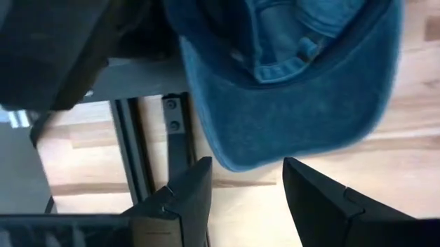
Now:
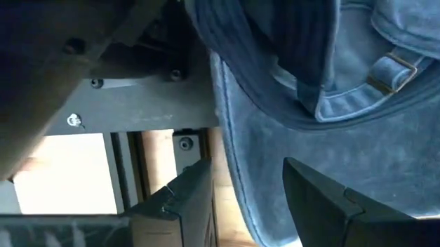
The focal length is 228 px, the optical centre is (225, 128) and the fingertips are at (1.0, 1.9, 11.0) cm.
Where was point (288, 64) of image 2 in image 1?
[235, 44]
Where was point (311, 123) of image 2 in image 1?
[255, 83]
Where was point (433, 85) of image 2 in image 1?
[337, 55]
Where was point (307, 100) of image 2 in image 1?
[249, 68]
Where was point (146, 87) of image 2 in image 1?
[140, 64]
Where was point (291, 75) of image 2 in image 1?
[239, 52]
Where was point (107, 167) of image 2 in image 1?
[113, 128]
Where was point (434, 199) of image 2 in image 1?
[343, 136]
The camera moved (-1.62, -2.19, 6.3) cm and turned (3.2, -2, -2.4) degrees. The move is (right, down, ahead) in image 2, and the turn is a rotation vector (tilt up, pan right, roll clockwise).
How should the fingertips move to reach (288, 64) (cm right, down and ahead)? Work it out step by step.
Match in image 1: (235, 44)
Lens distortion: small
Corrected for the turn = (235, 44) rotated by (-3.2, 2, 2.4) degrees = (246, 59)
Parallax in x = 246 - 288 = -42 px
Pixels from centre = 246 - 225 = 21 px
Depth = (focal length * move right - pixels from centre * move ahead) / parallax = (228 * (-1.62) - 21 * 6.3) / (-42) = (-369.36 - 132.3) / (-42) = -501.66 / (-42) = 11.9 cm
Right of the camera = (x - centre x) * depth / focal length = (288 - 225) * 11.9 / 228 = 3.3 cm
Down from the camera = (y - centre y) * depth / focal length = (64 - 128) * 11.9 / 228 = -3.3 cm
Offset = (right, down, depth) - fingertips = (3.3, -3.3, 11.9) - (1.0, 1.9, 11.0) = (2.3, -5.2, 0.9) cm
Between the fingers? no
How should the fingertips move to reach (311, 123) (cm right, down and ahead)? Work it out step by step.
Match in image 1: (255, 83)
Lens distortion: small
Corrected for the turn = (255, 83) rotated by (-3.2, 2, 2.4) degrees = (264, 97)
Parallax in x = 264 - 311 = -47 px
Pixels from centre = 264 - 225 = 39 px
Depth = (focal length * move right - pixels from centre * move ahead) / parallax = (228 * (-1.62) - 39 * 6.3) / (-47) = (-369.36 - 245.7) / (-47) = -615.06 / (-47) = 13.1 cm
Right of the camera = (x - centre x) * depth / focal length = (311 - 225) * 13.1 / 228 = 4.9 cm
Down from the camera = (y - centre y) * depth / focal length = (123 - 128) * 13.1 / 228 = -0.3 cm
Offset = (right, down, depth) - fingertips = (4.9, -0.3, 13.1) - (1.0, 1.9, 11.0) = (3.9, -2.2, 2.1) cm
Between the fingers? no
